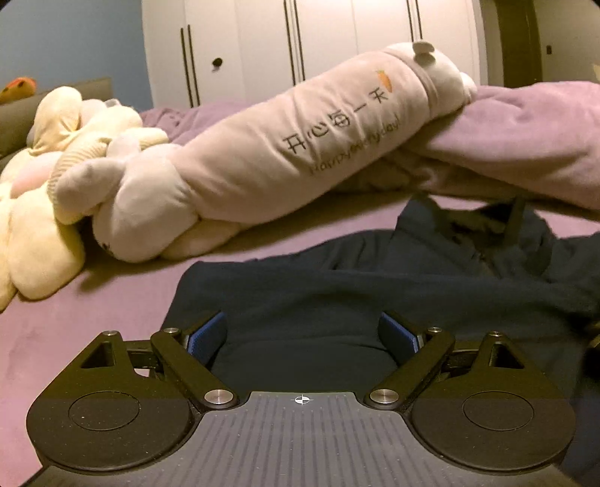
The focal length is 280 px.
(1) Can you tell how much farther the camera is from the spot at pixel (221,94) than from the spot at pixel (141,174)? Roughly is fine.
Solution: 146 cm behind.
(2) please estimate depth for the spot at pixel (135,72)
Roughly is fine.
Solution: Maybe 154 cm.
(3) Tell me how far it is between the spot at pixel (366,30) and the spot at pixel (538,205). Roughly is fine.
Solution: 170 cm or so.
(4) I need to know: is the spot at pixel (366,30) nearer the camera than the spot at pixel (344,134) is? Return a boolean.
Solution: False
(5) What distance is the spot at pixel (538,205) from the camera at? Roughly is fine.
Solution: I'd say 32 cm.
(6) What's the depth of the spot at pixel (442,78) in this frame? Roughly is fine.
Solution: 32 cm.
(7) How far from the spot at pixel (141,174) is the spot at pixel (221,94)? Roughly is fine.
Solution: It comes to 183 cm.
